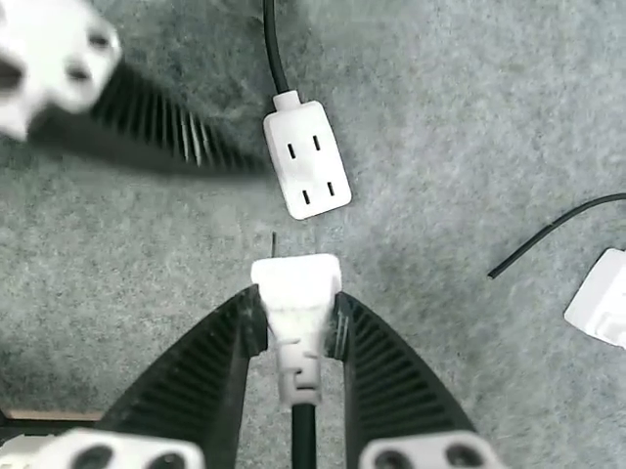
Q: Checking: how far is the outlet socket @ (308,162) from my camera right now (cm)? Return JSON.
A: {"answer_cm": 19.7}
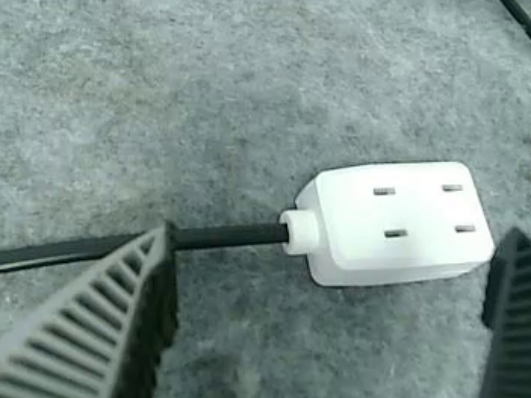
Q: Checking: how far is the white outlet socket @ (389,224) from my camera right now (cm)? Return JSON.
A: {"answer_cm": 17.8}
